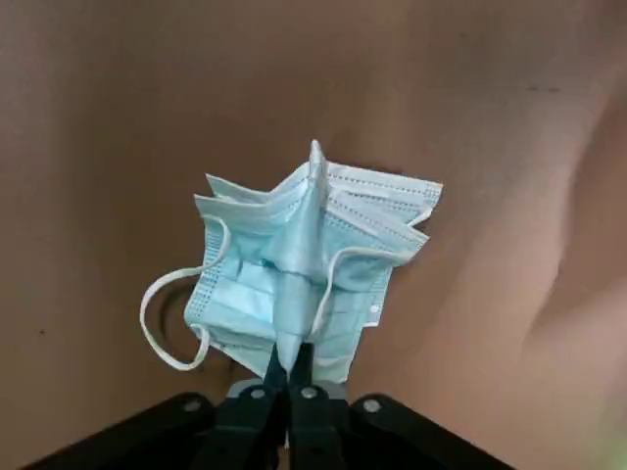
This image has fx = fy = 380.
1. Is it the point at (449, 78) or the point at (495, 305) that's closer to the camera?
point at (449, 78)
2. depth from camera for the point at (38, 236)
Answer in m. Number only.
0.170
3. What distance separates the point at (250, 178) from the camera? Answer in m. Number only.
0.176
